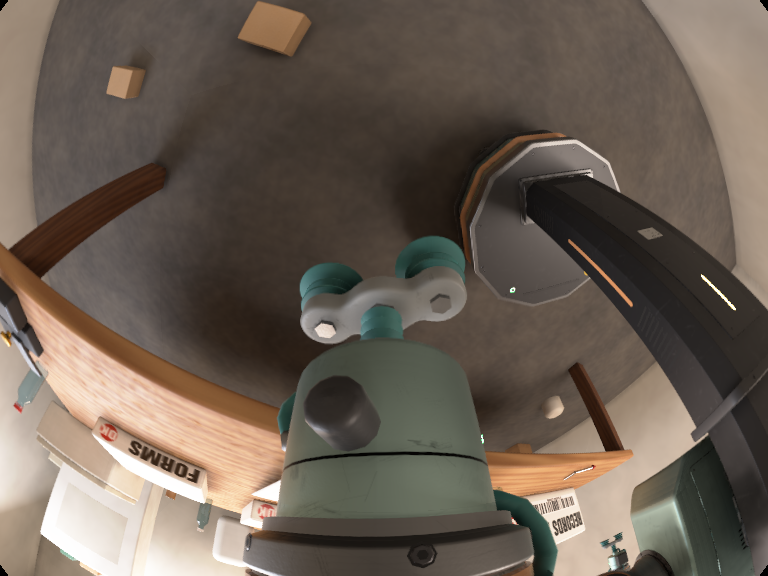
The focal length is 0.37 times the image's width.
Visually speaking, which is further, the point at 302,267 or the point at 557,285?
the point at 302,267

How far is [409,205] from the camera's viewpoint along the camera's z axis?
37.12 inches

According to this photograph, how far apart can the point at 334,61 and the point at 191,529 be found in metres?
3.751

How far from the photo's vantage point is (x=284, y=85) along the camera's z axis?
68.5 centimetres

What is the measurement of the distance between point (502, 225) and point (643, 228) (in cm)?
39.3

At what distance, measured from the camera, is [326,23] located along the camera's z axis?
0.573 meters

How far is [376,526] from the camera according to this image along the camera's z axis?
0.105ft

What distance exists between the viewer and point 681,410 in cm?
127.8

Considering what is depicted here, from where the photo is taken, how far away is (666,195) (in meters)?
0.854

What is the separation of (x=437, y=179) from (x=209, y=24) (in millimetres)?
968

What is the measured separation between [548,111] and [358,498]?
1092 millimetres

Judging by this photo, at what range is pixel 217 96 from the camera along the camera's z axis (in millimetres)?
674

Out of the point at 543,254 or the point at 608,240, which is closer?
the point at 608,240

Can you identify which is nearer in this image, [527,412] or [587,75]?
[587,75]

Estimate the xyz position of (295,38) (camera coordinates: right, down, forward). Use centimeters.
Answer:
(-24.8, -69.9, 55.6)

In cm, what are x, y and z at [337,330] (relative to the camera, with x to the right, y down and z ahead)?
(-2.0, 1.8, 11.8)

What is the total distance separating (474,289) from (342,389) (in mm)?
1180

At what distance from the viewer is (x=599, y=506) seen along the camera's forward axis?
1.515 metres

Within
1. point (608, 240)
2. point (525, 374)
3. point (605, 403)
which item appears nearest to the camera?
point (608, 240)

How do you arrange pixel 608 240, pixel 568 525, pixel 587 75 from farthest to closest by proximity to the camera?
pixel 568 525, pixel 587 75, pixel 608 240

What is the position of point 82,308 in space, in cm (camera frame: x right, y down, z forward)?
(-211.1, 14.4, 118.8)

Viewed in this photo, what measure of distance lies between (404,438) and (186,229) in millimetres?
1238

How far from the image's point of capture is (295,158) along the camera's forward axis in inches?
32.73
